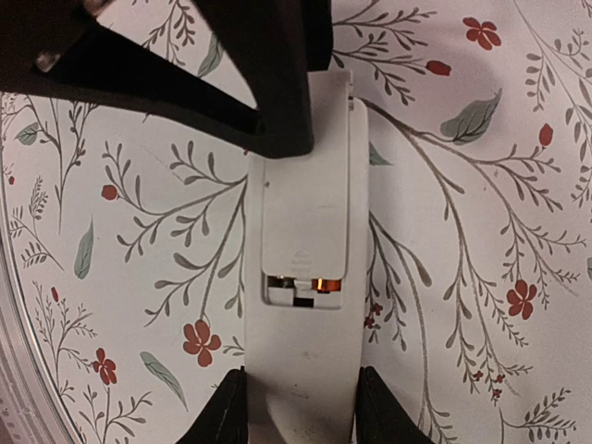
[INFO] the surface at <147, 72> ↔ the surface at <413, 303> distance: 103 mm
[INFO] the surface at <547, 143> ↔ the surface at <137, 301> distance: 178 mm
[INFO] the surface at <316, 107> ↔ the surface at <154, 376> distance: 126 mm
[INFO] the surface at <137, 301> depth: 121 mm
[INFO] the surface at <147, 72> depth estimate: 59 mm
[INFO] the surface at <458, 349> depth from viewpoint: 96 mm
